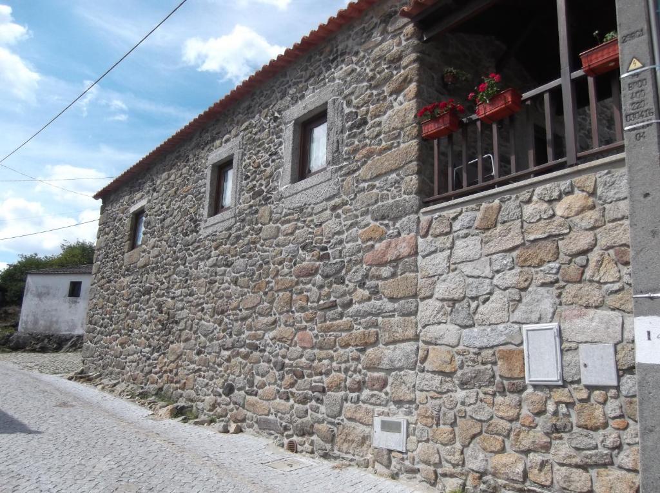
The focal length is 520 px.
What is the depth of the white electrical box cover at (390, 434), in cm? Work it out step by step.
Edges: (390, 417), (390, 450)
True size ≈ 27.6 cm
Size in pixels = 450 − 417 = 33 px
Distance from the camera = focal length × true size ÷ size in pixels = 520 × 27.6 ÷ 33 = 434.9 cm
